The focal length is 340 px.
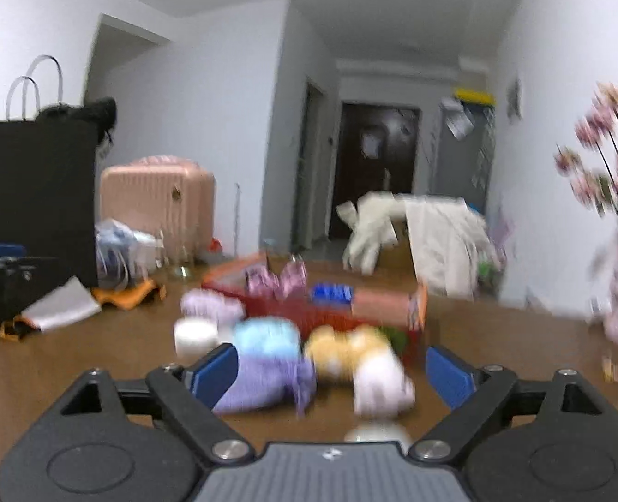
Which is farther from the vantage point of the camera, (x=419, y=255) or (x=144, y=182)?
(x=419, y=255)

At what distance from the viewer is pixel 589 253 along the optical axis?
0.860 metres

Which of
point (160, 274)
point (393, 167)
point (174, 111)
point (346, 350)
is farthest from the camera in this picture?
point (393, 167)

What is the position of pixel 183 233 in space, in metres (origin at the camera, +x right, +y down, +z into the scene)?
(-0.294, -0.043, 0.768)

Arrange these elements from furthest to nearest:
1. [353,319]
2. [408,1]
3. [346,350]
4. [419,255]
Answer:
[408,1] → [419,255] → [353,319] → [346,350]

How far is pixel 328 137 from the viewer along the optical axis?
4621 millimetres

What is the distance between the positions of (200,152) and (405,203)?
8.031 ft

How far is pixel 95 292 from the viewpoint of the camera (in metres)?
0.549

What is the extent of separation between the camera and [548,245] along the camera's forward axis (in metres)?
1.258

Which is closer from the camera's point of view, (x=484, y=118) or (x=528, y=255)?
(x=528, y=255)

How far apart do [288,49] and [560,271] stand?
2.959 meters

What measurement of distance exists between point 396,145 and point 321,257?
2018 mm

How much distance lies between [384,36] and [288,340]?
3.933 m

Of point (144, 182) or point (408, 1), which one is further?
point (408, 1)

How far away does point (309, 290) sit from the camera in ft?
2.119

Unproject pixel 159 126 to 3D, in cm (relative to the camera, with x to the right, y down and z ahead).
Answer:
(-158.9, -131.8, 321.9)

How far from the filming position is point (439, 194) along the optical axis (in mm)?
2996

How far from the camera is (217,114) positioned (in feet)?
9.852

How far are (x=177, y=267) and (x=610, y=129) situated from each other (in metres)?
0.970

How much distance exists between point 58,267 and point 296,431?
496mm

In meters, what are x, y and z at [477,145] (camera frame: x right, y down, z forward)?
(1.523, -0.990, 2.777)

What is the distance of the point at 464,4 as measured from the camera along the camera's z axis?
2.176 m

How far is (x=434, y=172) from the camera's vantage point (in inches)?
117.05
